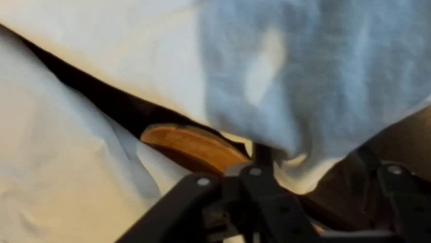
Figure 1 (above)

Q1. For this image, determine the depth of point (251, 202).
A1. Relative to the camera, point (251, 202) sits at a depth of 10.8 cm.

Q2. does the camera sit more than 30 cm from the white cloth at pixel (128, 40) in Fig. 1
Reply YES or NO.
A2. NO

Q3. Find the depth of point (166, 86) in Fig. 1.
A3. The range from the camera to point (166, 86) in Fig. 1 is 15.0 cm.

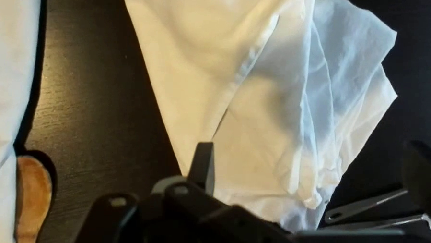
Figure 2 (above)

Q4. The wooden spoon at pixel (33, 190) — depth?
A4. The wooden spoon at pixel (33, 190) lies at roughly 36.8 cm from the camera.

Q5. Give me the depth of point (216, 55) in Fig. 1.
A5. Point (216, 55) in Fig. 1 appears at a camera distance of 14.2 cm.

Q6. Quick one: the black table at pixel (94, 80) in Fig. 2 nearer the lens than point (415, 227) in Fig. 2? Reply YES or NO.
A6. YES

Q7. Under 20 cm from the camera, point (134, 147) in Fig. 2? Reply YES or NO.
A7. NO

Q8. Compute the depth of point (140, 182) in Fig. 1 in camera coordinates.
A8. The estimated depth of point (140, 182) in Fig. 1 from the camera is 19.5 cm.

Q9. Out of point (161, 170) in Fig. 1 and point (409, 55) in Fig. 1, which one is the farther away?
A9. In terms of distance to the camera, between point (161, 170) in Fig. 1 and point (409, 55) in Fig. 1 the larger belongs to point (161, 170) in Fig. 1.

